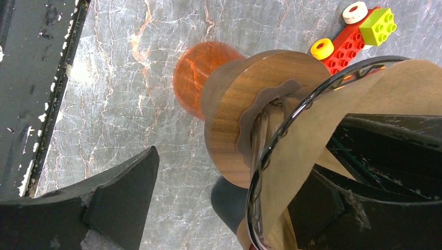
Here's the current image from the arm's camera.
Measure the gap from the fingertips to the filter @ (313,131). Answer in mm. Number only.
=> 82
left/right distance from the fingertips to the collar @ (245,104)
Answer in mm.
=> right 17
